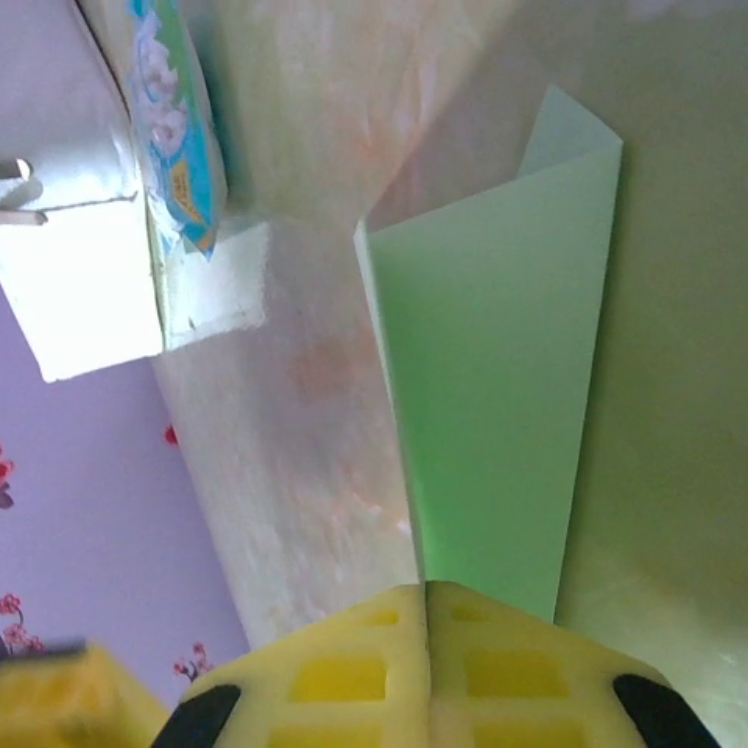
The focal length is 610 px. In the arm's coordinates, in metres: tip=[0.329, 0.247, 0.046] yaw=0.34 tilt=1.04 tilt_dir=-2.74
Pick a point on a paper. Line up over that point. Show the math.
Paper: pixel (483, 287)
Going straight down, the gripper lands at: (585, 531)
Error right in the image ≈ -0.016 m
Error up in the image ≈ 0.044 m
Image right, in the arm's axes = (cos(yaw), sin(yaw)) = (cos(0.34), sin(0.34)) = (0.943, 0.333)
Image up, in the arm's axes = (-sin(yaw), cos(yaw)) = (-0.333, 0.943)
Move = error right × image right + error up × image up = -0.016 × (0.943, 0.333) + 0.044 × (-0.333, 0.943) = (-0.030, 0.036) m
Goal = tip + move = (0.329, 0.247) + (-0.030, 0.036) = (0.299, 0.283) m
Length of the move = √((-0.030)² + 0.036²) = 0.047 m
Lined up before the move (within 0.02 m)? 0.047 ≥ 0.02, so no
